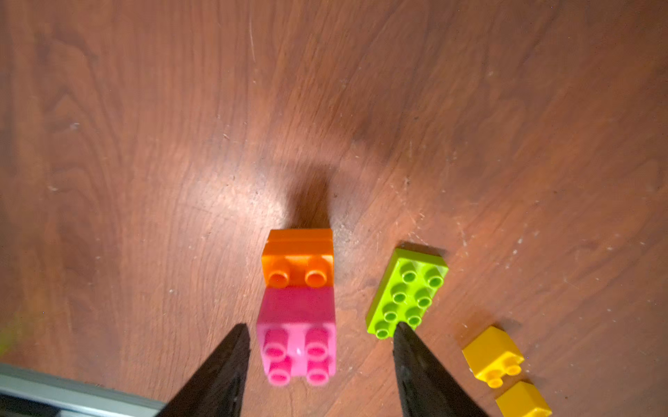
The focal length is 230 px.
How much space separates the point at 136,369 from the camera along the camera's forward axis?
204mm

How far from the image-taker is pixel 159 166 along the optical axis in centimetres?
12.7

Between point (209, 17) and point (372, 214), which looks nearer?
point (209, 17)

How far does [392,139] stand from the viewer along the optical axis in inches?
4.63

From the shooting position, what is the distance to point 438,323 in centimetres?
17.2

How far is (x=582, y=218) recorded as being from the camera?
134 mm

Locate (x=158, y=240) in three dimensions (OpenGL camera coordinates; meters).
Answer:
(-0.104, -0.021, -0.148)

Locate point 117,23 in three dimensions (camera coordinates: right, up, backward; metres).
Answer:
(-0.089, 0.074, -0.101)

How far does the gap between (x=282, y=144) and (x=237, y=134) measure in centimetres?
2.3

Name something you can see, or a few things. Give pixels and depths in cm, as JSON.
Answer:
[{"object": "orange bricks", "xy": [297, 258], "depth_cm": 10.2}, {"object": "pink brick", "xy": [296, 335], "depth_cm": 9.3}, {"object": "long green brick", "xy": [408, 292], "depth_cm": 14.6}]

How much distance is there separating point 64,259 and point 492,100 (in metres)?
0.27

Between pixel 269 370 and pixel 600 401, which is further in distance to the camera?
pixel 600 401

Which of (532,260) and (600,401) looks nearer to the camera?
(532,260)

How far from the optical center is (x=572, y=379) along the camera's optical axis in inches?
7.79

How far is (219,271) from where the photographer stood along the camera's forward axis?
0.16m

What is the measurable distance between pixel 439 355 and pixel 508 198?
13.0 cm

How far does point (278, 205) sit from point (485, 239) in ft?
0.41

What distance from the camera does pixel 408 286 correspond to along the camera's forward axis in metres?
0.14
